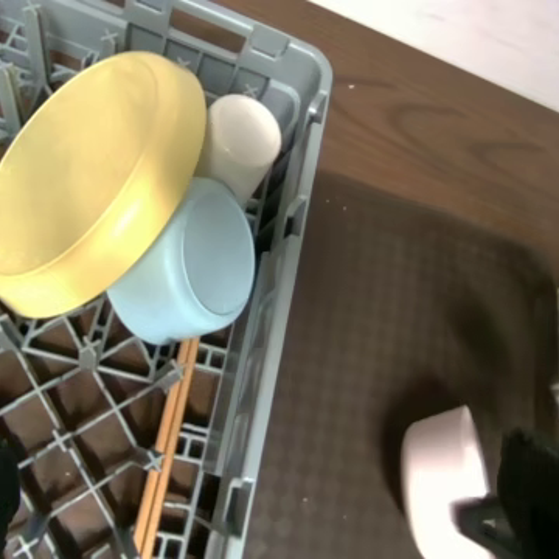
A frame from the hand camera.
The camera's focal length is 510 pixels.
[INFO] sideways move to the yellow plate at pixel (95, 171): 0.085 m left
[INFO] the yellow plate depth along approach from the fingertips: 0.200 m
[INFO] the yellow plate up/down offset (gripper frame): 0.005 m up
